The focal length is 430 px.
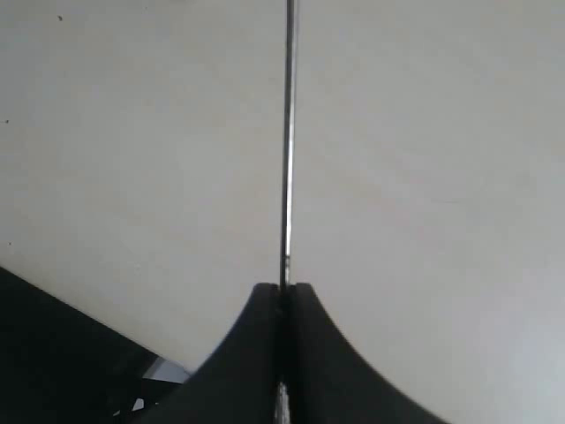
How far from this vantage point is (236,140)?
305mm

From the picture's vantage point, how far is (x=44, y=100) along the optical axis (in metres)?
0.30

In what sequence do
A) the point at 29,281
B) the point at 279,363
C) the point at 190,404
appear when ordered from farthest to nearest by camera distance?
1. the point at 29,281
2. the point at 279,363
3. the point at 190,404

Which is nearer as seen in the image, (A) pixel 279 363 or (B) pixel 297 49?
(A) pixel 279 363

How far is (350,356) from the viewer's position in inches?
3.20

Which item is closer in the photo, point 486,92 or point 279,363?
point 279,363

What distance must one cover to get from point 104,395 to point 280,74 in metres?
0.26

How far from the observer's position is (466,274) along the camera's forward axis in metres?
0.31

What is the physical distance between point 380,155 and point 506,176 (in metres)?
0.09

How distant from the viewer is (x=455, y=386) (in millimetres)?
316

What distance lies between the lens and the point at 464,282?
1.031ft

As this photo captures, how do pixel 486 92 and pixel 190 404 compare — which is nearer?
pixel 190 404

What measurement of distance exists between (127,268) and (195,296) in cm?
5.1

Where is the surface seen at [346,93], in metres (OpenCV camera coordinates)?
(0.046, -0.072, 0.308)

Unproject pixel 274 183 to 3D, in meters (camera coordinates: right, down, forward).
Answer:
(-0.004, -0.008, 0.307)

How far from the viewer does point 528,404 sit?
31.9 cm

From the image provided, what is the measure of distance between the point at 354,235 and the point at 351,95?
99 mm

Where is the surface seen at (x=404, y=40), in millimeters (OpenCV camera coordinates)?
(87, -109, 309)

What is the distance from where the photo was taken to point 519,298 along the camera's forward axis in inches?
12.46

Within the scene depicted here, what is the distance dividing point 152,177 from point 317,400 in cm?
25.9

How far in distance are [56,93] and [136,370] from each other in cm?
19.9

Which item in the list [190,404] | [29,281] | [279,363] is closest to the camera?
[190,404]

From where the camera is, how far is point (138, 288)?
305 mm
